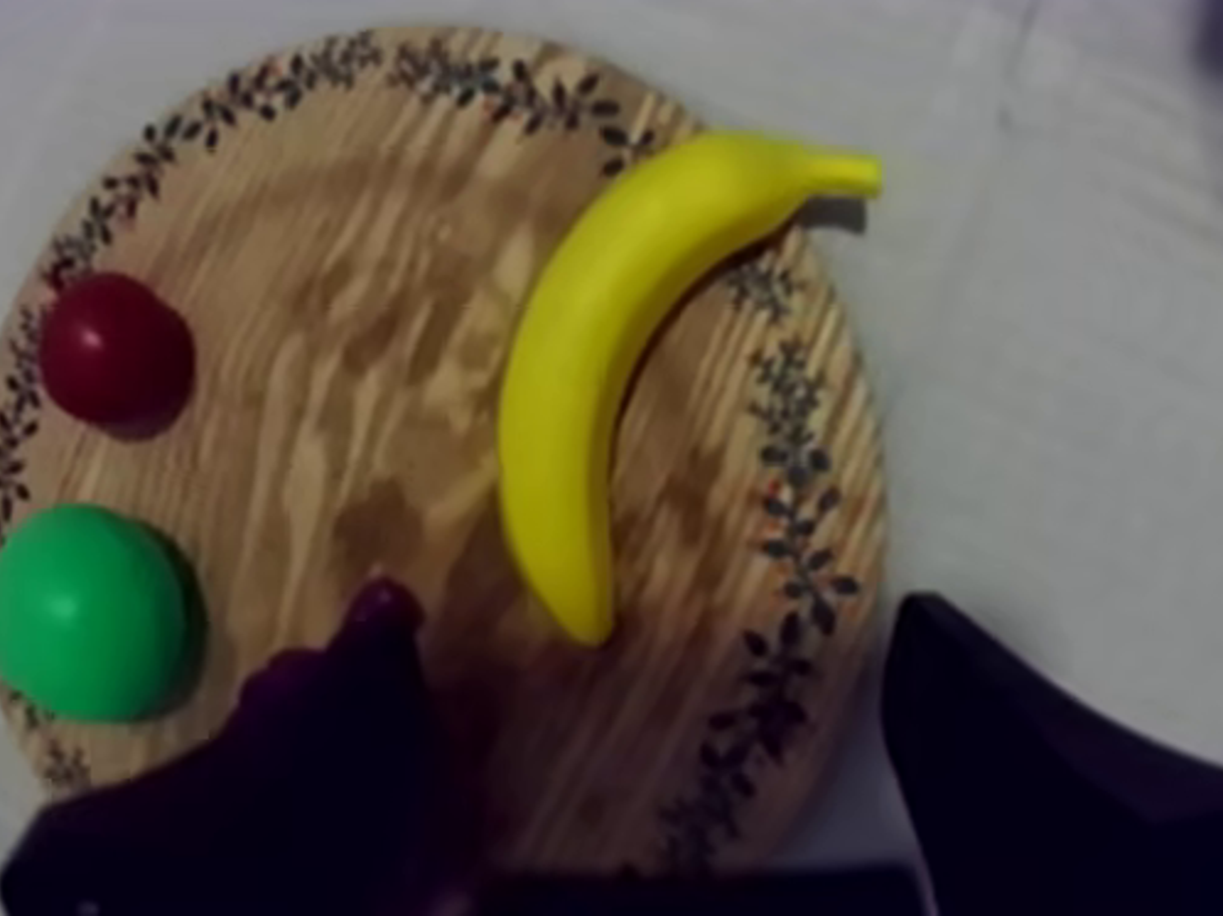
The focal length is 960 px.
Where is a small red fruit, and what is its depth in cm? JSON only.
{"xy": [119, 349], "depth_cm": 26.9}
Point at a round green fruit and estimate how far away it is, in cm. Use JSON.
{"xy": [89, 607], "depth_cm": 24.5}
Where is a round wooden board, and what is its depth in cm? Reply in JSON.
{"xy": [345, 273], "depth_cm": 30.9}
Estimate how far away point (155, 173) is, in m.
0.313
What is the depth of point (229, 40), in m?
0.330
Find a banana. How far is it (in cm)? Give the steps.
Location: (600, 362)
Opposite edges: (511, 557), (768, 135)
Size in pixels = sqrt((768 - 511)^2 + (557 - 135)^2) = 494 px
Actual size: about 13.8 cm
Depth = focal length * actual size / size in pixels = 960 * 13.8 / 494 = 26.8 cm
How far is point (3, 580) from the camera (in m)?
0.244
